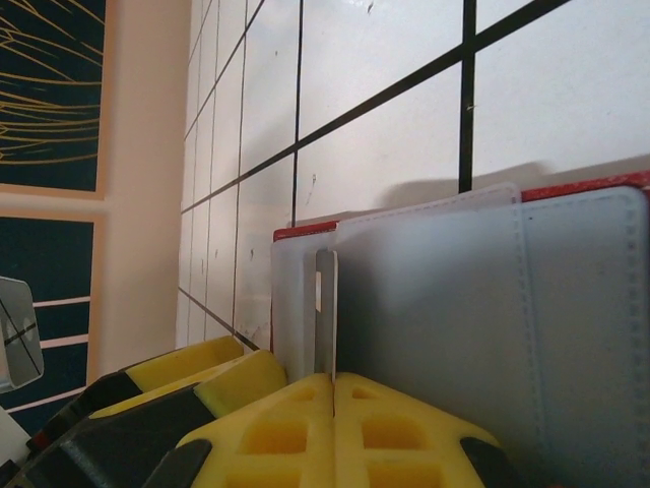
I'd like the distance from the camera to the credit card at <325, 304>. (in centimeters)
10.8 centimeters

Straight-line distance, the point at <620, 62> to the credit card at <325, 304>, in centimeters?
7.8 centimeters

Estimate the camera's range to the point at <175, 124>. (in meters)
0.597 meters

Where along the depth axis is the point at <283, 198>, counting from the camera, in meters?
0.188 meters

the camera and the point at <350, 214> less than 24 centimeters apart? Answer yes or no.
Yes

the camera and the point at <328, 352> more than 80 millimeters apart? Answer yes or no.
Yes

